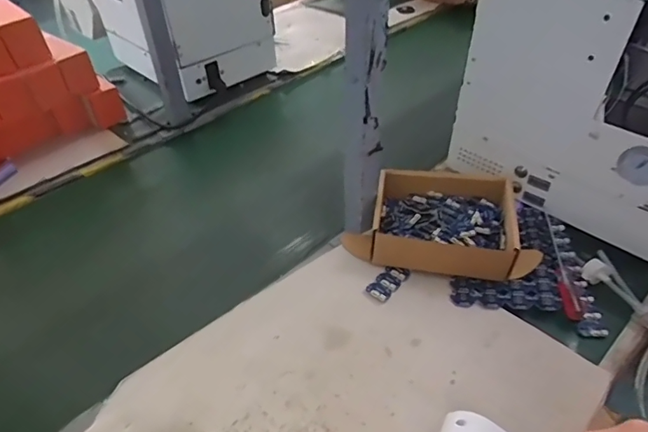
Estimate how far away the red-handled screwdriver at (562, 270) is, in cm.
57.8
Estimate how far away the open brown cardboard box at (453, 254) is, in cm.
60.8
